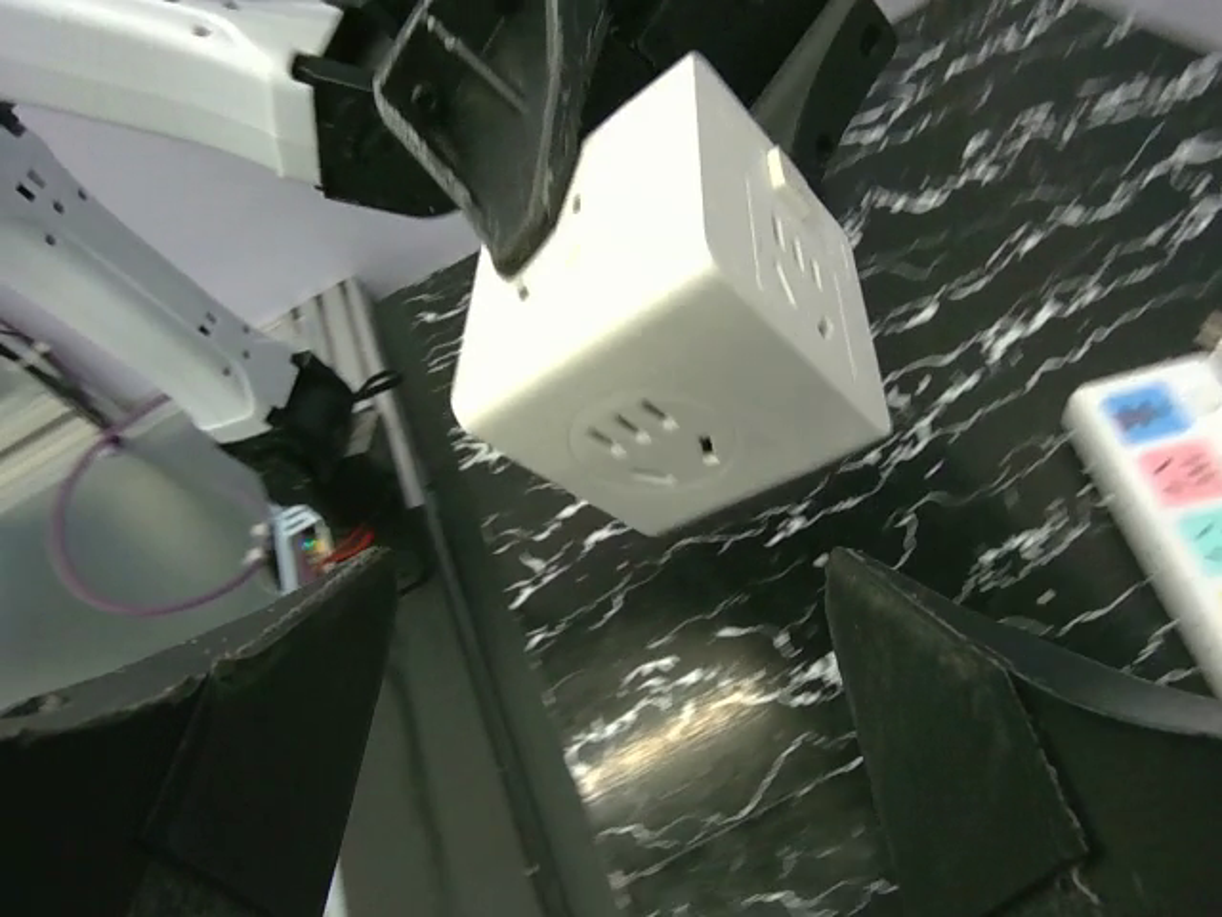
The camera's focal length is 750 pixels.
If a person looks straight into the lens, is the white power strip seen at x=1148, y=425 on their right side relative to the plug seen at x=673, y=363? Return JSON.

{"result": "no"}

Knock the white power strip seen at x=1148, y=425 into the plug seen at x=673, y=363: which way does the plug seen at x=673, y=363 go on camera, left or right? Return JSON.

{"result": "left"}

